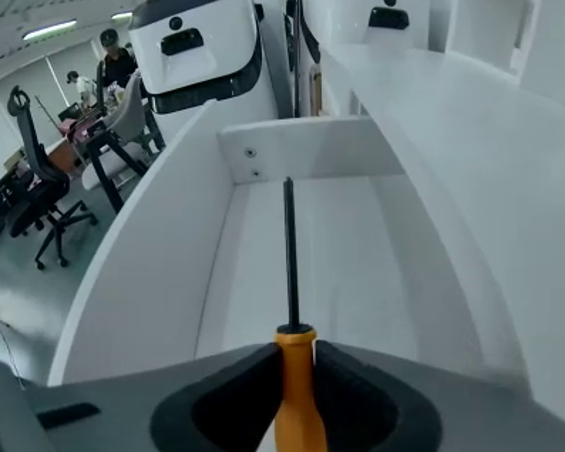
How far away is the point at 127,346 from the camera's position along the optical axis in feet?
0.328

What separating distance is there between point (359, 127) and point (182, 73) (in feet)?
2.855

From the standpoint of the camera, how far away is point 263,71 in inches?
33.54

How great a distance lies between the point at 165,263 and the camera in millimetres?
150

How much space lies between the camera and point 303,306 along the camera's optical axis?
0.582 feet

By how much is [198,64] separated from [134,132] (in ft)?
1.551

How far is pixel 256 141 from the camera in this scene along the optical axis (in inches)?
9.98

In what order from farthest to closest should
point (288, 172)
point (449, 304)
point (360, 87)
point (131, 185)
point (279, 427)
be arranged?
point (131, 185), point (288, 172), point (360, 87), point (449, 304), point (279, 427)

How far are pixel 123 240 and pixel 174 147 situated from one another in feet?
0.316

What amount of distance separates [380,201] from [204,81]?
88.7 cm

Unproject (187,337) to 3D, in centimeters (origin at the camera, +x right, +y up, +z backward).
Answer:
(-8.1, -9.2, -16.0)

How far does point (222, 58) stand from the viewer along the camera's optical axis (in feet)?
2.346

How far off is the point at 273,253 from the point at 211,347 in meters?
0.107

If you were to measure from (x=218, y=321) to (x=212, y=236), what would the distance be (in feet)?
0.298

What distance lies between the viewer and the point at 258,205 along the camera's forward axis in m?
0.268

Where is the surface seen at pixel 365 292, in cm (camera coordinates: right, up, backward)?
(7.3, -5.8, -17.5)

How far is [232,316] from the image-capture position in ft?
0.600

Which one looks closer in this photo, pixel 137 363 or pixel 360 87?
pixel 137 363

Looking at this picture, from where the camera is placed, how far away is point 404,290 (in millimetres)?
167

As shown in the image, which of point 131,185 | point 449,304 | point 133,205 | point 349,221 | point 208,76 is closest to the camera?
point 133,205

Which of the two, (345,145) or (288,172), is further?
(288,172)

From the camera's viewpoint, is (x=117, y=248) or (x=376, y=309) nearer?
(x=117, y=248)

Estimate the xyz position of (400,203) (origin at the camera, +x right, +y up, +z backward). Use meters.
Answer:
(0.138, 0.027, -0.229)
